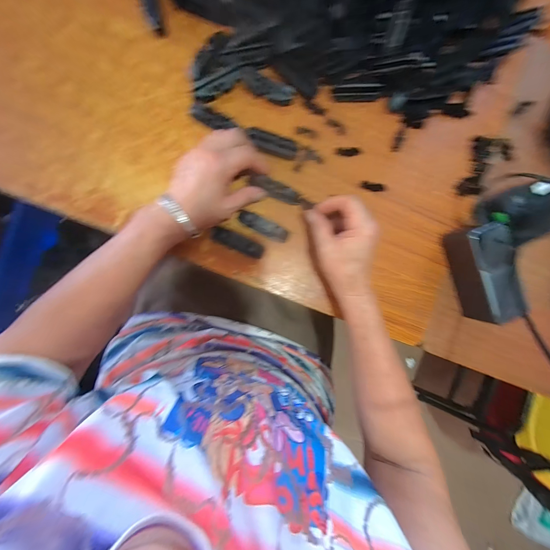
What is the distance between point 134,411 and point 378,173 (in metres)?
0.393

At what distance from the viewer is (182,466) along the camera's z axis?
0.572ft

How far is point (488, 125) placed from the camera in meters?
0.346

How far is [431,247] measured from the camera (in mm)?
345

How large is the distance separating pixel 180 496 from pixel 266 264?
0.241 m

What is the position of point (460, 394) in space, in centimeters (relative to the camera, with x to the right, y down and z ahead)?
(60.3, 38.6, 76.1)

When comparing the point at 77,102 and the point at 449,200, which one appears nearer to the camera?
the point at 77,102

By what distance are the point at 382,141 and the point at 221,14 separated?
0.261 m

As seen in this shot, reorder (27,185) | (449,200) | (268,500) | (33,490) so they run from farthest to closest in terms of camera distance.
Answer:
(449,200) → (27,185) → (268,500) → (33,490)

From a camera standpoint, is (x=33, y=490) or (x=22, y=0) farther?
(x=22, y=0)

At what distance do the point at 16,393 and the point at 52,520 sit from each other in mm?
122

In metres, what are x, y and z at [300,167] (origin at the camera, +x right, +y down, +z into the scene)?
(0.035, -0.148, 0.322)

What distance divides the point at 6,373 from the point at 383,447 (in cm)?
38.2

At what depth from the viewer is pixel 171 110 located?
1.017 feet

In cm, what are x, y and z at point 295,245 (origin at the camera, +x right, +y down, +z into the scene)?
(2.8, -4.1, 32.5)

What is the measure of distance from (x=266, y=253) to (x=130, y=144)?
0.226 m

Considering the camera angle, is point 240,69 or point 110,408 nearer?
point 110,408

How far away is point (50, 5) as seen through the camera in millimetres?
291

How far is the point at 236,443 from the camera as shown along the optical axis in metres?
0.203

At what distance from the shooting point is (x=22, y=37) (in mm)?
291

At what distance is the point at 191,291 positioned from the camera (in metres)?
0.396

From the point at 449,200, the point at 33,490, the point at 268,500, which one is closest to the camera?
the point at 33,490

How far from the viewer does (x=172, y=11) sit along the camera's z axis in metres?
0.302
